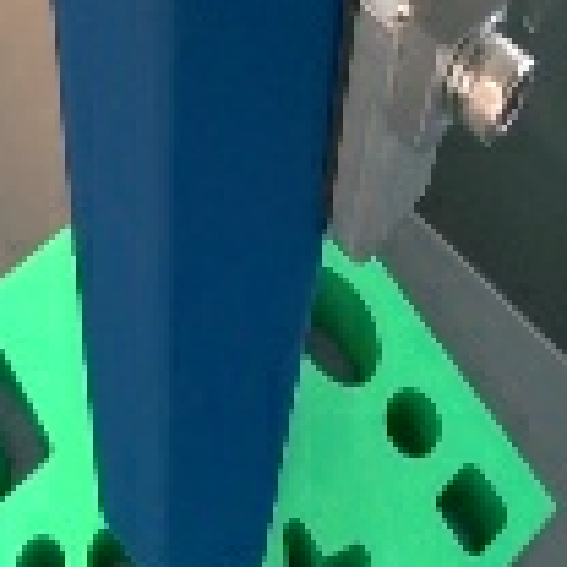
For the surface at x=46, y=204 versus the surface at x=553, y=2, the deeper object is the surface at x=46, y=204.
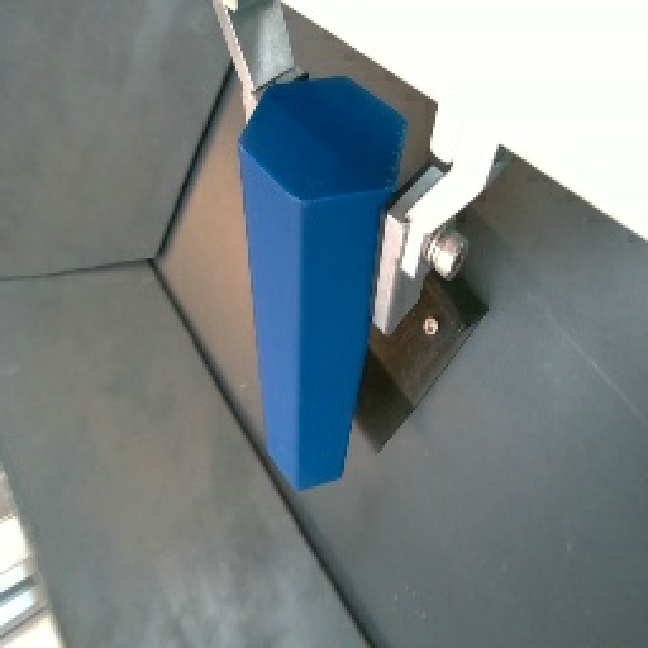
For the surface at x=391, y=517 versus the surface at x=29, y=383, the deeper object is the surface at x=29, y=383.
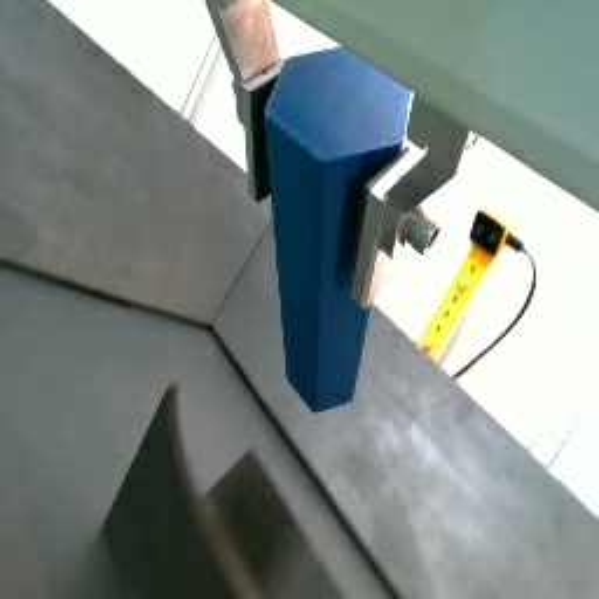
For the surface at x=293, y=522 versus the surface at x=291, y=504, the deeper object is the surface at x=291, y=504.
